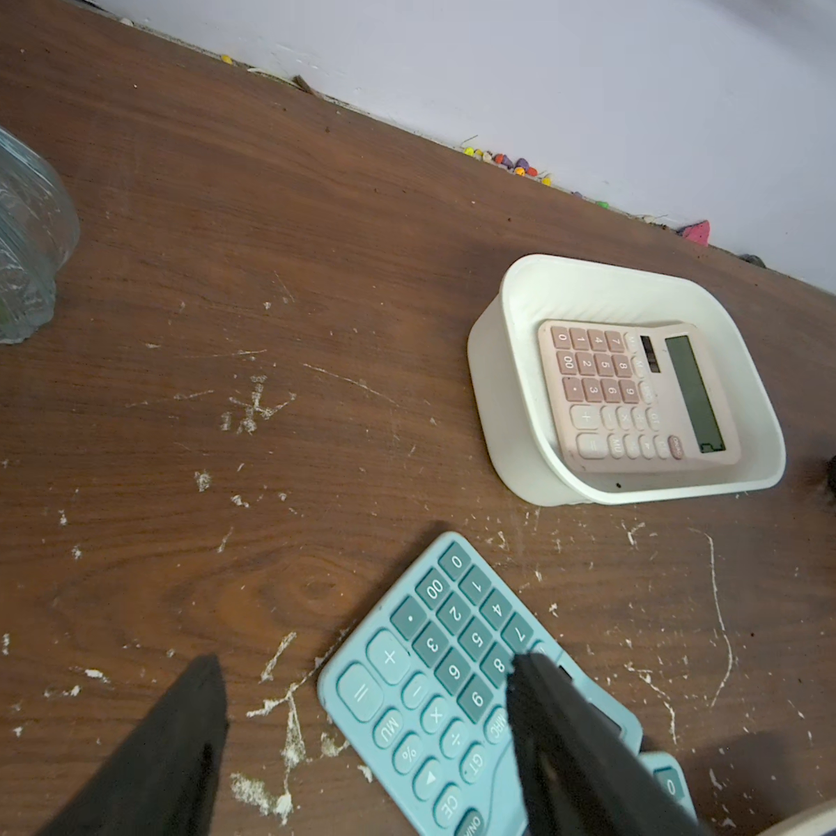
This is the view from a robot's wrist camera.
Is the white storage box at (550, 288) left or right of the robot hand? Right.
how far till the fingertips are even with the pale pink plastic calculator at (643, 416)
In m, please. 0.258 metres.
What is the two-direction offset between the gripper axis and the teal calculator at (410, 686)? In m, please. Right: 0.025 metres; down: 0.136 metres.
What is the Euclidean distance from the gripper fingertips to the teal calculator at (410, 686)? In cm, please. 16.6 centimetres.
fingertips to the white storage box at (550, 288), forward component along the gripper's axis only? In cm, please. 28.9 centimetres.
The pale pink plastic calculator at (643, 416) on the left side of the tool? No.
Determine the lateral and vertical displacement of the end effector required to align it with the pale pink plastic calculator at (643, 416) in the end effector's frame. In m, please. Right: 0.216 metres; down: 0.077 metres.
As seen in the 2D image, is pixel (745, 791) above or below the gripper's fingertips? Below.
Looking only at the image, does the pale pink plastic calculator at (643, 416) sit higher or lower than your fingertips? Higher.
